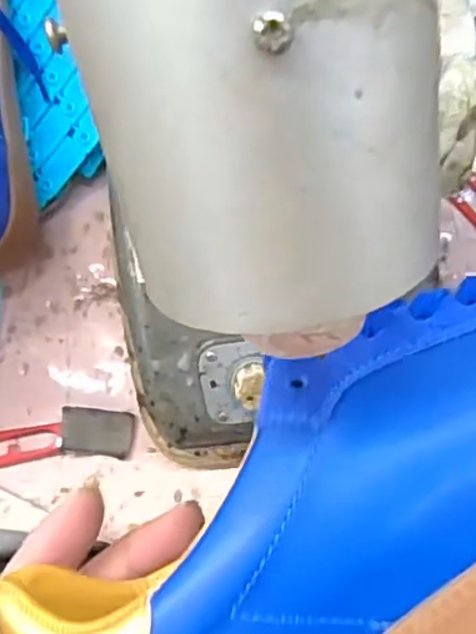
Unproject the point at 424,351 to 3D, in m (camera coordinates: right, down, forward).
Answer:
(0.045, 0.008, 0.170)

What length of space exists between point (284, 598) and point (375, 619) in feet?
0.077

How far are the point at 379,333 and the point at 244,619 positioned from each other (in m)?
0.076

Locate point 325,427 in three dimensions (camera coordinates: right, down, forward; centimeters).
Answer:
(2.1, 2.6, 16.4)

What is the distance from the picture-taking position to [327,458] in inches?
6.37

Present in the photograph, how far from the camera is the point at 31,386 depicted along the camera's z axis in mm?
470

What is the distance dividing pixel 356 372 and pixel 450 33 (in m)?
0.183

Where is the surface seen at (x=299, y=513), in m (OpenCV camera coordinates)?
(0.014, 0.045, 0.156)

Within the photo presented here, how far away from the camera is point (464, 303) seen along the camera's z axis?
0.179 m

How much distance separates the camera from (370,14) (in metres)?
0.101

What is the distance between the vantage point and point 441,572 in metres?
0.158

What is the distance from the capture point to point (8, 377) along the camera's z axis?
1.554ft

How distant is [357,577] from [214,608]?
34 millimetres

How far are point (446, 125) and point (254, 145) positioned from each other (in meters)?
0.207

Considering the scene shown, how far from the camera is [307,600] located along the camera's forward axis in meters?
0.154

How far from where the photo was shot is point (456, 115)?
296 mm

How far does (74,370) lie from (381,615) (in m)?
0.348

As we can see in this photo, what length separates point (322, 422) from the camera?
0.164 m
